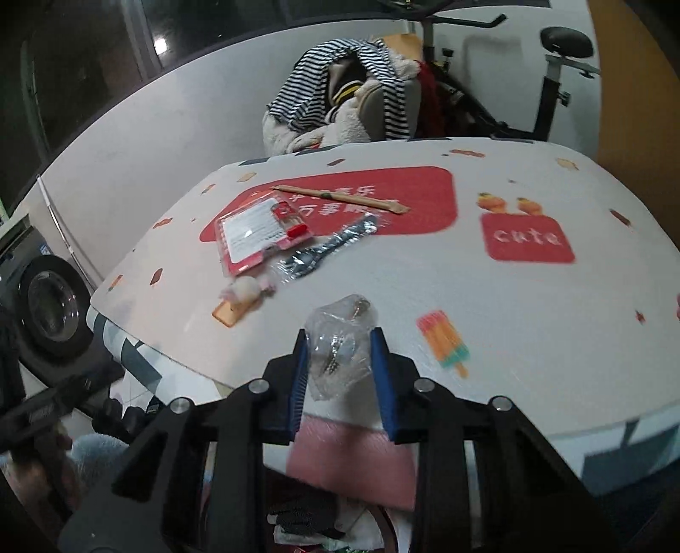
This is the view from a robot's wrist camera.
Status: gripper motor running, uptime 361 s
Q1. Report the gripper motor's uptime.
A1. 361 s

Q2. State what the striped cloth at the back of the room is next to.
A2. An exercise bike

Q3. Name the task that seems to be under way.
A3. Picking up litter from a table

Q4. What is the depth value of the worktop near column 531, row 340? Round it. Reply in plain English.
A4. 13 cm, roughly.

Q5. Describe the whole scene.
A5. A black gripper with two jaws holds a crumpled piece of clear plastic over a white table decorated with food pictures and red patches. A wooden stick, a red and white packet and a dark item in clear wrapping lie on the table. Behind it are a pile of fabrics and an exercise bike, with a front-loading washing machine off to the left.

